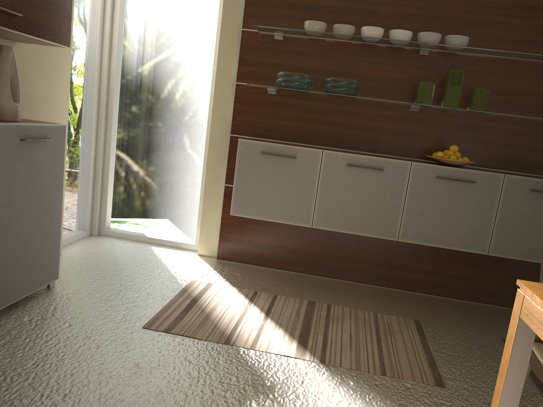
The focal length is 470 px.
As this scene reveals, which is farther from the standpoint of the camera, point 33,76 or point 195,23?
point 195,23

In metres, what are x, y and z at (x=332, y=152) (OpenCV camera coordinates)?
(0.43, -0.36, 3.31)

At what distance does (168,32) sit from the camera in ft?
12.7

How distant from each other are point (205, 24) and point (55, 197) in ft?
6.22

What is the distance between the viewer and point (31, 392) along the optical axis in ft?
6.21

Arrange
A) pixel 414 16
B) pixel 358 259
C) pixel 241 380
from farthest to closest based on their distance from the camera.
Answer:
pixel 358 259
pixel 414 16
pixel 241 380

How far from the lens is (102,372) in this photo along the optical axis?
2.10m

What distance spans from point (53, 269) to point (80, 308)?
1.18 ft

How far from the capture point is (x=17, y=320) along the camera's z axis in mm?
2471

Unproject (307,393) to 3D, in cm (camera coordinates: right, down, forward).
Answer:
(17, 86, 214)

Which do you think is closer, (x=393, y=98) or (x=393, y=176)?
(x=393, y=176)

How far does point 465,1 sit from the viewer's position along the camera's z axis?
11.0ft

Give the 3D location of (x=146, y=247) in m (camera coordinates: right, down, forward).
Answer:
(-1.07, 0.38, 4.01)

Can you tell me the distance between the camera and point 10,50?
2.45 metres

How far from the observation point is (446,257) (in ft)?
12.0

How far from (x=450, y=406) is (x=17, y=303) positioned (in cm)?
235

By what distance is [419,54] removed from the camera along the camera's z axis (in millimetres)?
3451

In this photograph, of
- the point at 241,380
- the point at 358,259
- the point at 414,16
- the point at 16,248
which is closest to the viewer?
the point at 241,380

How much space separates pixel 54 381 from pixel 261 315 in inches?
49.7

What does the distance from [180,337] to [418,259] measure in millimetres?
2034

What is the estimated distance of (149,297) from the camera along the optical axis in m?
2.99

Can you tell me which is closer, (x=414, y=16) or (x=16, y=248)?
(x=16, y=248)

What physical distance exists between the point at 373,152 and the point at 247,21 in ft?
4.56
